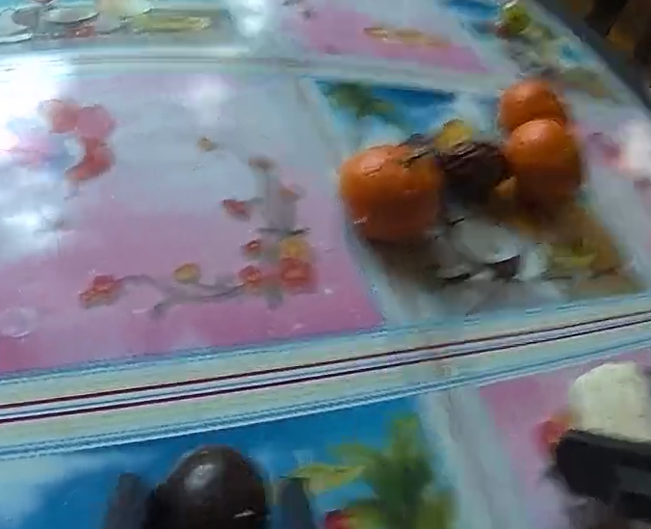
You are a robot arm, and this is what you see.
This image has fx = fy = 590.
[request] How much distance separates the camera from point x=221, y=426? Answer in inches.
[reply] Close to 5.5 in.
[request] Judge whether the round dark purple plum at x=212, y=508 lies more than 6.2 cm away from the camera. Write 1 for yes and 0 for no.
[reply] 1
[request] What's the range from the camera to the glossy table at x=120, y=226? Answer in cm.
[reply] It's about 16.9 cm away.
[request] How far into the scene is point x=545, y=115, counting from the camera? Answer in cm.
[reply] I'd say 25.3 cm.
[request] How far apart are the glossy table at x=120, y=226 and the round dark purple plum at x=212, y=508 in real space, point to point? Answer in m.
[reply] I'd say 0.096 m.
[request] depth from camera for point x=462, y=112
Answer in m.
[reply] Roughly 0.281 m from the viewpoint.
